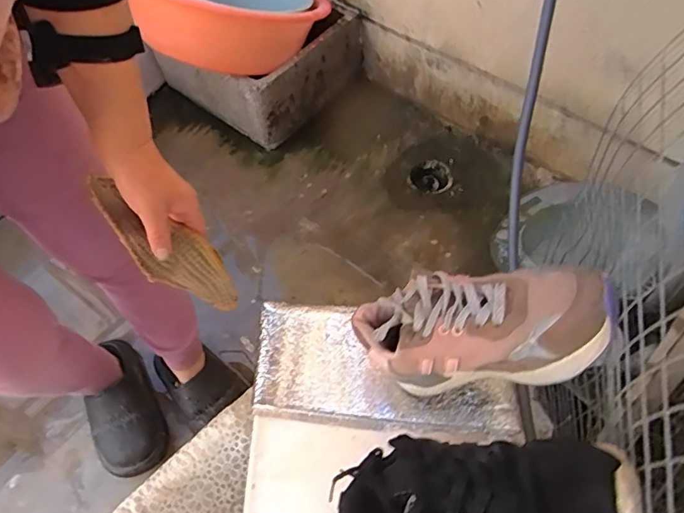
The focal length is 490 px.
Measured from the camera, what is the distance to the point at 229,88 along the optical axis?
3.823ft

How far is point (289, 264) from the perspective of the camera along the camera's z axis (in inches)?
43.40

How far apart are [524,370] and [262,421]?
27.7 cm

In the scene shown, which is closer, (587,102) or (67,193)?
(67,193)

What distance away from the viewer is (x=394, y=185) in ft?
4.010

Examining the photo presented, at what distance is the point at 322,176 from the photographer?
3.968 feet

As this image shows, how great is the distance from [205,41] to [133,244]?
0.678 m

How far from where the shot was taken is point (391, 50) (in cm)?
125.3

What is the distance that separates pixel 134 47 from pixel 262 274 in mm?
693

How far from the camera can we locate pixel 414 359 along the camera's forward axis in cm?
41.7

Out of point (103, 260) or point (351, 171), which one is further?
point (351, 171)

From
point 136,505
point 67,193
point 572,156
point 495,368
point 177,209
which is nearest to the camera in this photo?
point 495,368

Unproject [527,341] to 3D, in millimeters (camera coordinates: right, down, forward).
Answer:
(138, 63, 364)

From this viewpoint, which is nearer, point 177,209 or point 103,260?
point 177,209

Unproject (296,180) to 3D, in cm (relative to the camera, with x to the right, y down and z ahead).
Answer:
(-11.2, -19.1, 122.6)

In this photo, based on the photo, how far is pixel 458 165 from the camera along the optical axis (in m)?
1.192

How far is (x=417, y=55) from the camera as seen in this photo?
1202 millimetres

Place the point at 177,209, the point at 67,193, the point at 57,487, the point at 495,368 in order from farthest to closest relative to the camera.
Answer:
the point at 57,487, the point at 67,193, the point at 177,209, the point at 495,368

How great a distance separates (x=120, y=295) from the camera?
0.726 m

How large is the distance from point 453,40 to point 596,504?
3.368ft

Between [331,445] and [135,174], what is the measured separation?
327mm

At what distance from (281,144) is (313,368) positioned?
851mm

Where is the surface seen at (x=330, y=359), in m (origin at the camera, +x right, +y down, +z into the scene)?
(-0.012, 0.115, 0.547)
